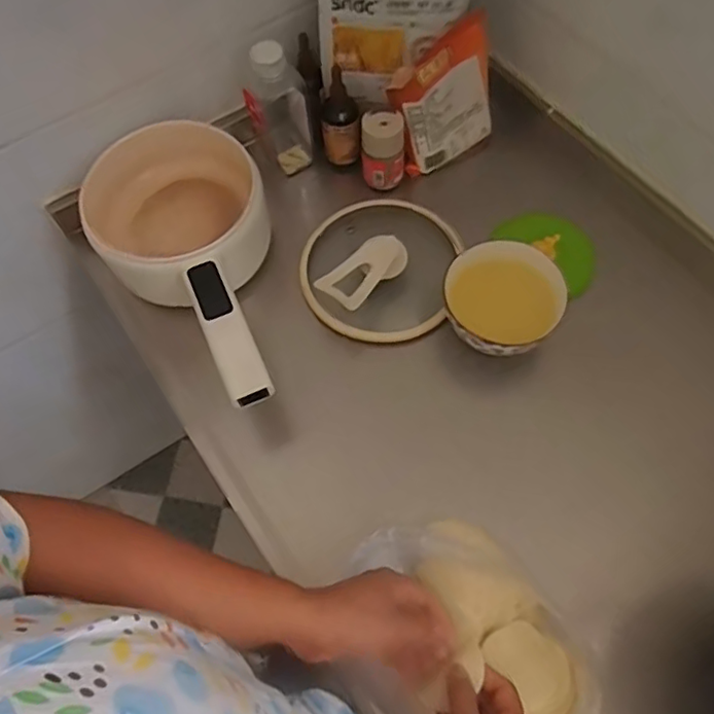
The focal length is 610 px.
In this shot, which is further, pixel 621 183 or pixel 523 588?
pixel 621 183

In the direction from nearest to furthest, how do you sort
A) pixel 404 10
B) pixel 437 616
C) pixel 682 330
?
pixel 437 616 → pixel 404 10 → pixel 682 330

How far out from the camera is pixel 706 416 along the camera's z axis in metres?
0.75

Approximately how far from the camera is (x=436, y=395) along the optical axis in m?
0.79

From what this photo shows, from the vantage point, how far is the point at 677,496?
0.77 m

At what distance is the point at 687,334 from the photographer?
2.492 feet

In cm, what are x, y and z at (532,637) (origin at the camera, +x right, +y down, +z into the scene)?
(15.4, 24.6, 53.2)

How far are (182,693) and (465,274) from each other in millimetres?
496

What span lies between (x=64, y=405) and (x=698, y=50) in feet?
3.38

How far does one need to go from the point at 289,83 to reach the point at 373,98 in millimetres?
104

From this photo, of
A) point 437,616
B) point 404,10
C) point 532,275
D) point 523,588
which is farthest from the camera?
point 404,10

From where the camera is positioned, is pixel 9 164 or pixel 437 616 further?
pixel 9 164

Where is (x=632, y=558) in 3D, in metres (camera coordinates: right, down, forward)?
(0.355, 0.260, 0.782)

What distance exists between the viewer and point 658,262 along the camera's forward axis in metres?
0.77

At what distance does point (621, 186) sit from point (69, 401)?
917mm

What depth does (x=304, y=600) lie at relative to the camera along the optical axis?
1.440ft

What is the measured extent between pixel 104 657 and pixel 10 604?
0.188ft

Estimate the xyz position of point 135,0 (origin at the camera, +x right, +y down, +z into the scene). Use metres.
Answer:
(-0.204, -0.328, 0.557)

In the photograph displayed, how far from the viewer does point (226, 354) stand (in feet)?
1.93

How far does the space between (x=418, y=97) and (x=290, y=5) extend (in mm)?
199

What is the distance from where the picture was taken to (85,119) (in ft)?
2.23

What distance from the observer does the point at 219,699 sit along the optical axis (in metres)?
0.26

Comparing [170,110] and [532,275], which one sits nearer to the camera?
[532,275]
